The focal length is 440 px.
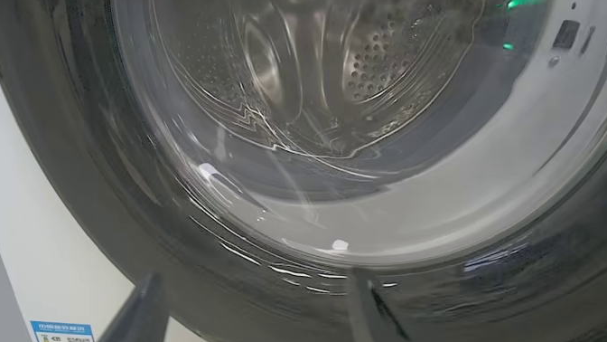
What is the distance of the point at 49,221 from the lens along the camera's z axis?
38.0cm

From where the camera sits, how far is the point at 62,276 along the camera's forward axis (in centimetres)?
41.1

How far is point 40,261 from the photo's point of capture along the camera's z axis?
0.40m

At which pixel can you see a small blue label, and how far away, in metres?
[62, 340], 0.456 metres

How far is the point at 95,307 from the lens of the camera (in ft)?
1.42

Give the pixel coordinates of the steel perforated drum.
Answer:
(361,61)

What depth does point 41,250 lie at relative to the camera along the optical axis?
394 millimetres

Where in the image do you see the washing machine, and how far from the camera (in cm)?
[64, 270], 40.7 cm
